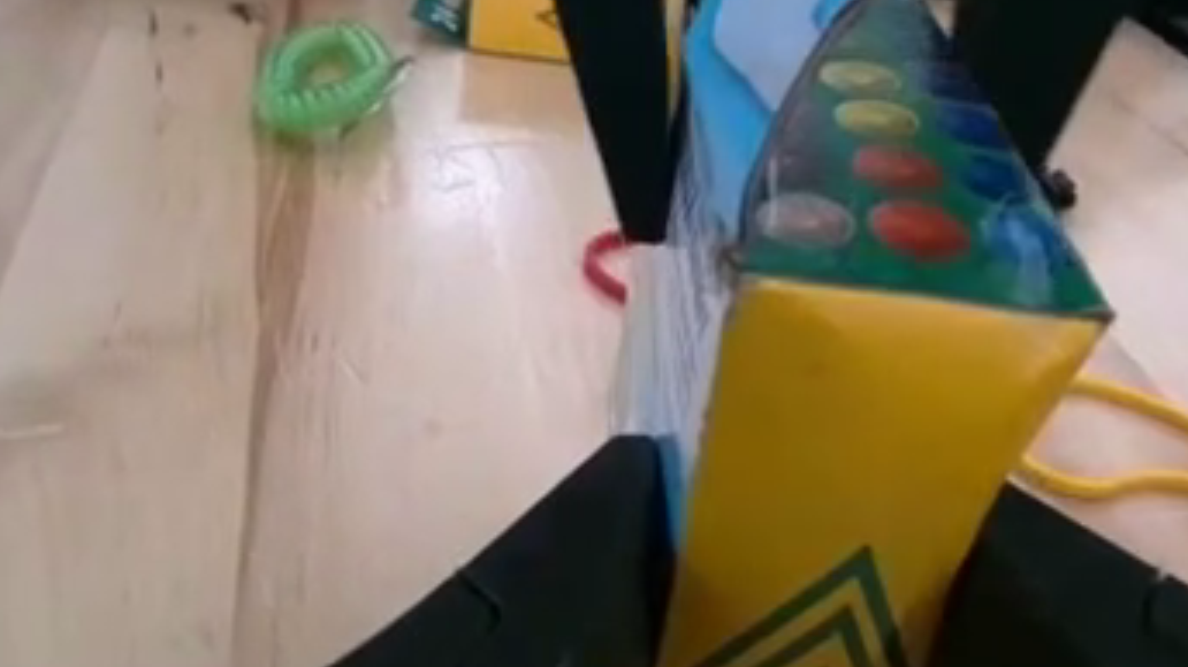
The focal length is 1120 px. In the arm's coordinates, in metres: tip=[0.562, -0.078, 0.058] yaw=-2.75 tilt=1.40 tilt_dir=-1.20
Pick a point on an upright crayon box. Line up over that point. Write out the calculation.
Upright crayon box: pixel (858, 374)
Going straight down, the gripper lands at: (779, 495)
Offset right in the picture ≈ -0.001 m
Offset up in the picture ≈ -0.023 m (measured parallel to the ground, though from here the point appears above the landing spot)
Picture right, in the arm's axes = (cos(yaw), sin(yaw)) = (cos(-2.75), sin(-2.75)) = (-0.924, -0.382)
Picture up, in the arm's axes = (-sin(yaw), cos(yaw)) = (0.382, -0.924)
Move = offset right × picture right + offset up × picture up = -0.001 × (-0.924, -0.382) + (-0.023) × (0.382, -0.924) = (-0.008, 0.022) m
New position = tip + move = (0.562, -0.078) + (-0.008, 0.022) = (0.554, -0.056) m
Distance to move = √((-0.008)² + 0.022²) = 0.023 m
Already lined up (within 0.02 m)? 0.023 ≥ 0.02, so no
